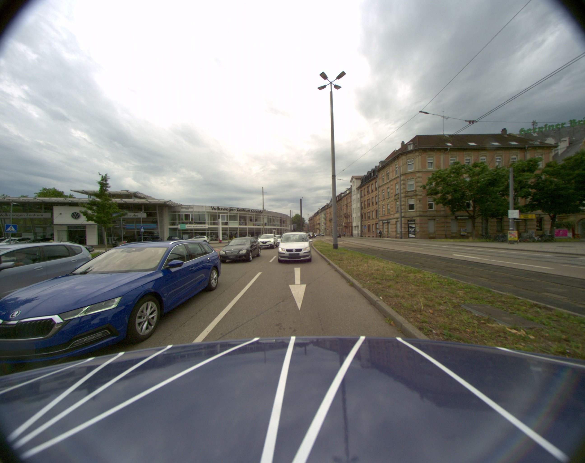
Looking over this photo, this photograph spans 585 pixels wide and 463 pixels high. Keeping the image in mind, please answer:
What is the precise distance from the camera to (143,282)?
132 inches

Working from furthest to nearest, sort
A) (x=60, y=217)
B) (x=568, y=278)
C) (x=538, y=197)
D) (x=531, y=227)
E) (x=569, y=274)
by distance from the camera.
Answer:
(x=531, y=227) → (x=60, y=217) → (x=538, y=197) → (x=569, y=274) → (x=568, y=278)

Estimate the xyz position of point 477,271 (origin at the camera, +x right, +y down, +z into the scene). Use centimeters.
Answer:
(719, 146, 801)

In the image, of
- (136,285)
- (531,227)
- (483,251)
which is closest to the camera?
(136,285)

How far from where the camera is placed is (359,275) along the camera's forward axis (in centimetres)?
724

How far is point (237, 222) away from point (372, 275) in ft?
130

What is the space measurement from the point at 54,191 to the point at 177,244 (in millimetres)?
59093

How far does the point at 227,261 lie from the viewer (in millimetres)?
11086

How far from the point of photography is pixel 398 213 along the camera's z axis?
3860cm

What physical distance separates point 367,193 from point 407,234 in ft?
67.6

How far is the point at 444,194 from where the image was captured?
2969 centimetres

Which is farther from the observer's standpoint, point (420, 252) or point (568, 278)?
point (420, 252)

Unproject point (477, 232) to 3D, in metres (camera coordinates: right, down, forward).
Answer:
(31.54, -0.25, 35.24)

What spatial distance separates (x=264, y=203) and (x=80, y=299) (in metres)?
46.2

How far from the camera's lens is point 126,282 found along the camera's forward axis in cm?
338

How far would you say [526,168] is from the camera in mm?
27358

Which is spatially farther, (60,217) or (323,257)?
(60,217)

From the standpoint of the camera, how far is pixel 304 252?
1053cm

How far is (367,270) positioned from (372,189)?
47815 millimetres

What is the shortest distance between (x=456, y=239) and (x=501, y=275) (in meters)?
27.7

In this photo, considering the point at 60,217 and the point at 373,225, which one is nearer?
the point at 60,217

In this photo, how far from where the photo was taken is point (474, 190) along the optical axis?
25964 mm

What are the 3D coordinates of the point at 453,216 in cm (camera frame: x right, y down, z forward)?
(2742, -306, 3521)
